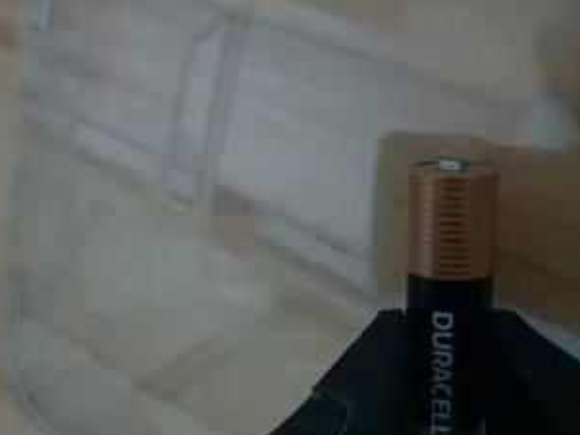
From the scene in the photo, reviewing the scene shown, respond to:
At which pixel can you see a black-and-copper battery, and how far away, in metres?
(449,305), 0.089 metres

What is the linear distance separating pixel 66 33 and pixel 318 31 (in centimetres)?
6.1

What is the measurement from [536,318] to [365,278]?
0.03 m

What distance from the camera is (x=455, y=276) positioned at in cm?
8.9

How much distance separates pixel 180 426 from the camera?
15.5 centimetres

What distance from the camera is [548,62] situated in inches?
3.69

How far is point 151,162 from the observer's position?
5.51 inches

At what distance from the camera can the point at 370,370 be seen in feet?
0.25

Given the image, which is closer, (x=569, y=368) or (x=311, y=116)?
(x=569, y=368)

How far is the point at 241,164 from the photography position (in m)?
0.13

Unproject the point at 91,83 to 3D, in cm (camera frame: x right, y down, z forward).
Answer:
(-4.2, -2.9, 14.3)

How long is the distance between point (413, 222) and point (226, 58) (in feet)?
0.17

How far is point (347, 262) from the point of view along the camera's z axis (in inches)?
4.76

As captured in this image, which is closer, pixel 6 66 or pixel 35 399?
pixel 6 66

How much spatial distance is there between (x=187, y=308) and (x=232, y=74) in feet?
0.18

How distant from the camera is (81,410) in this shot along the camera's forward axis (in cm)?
17.2

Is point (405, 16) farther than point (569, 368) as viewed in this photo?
Yes

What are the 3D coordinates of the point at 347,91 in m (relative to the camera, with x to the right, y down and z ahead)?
(0.011, -0.023, 0.113)
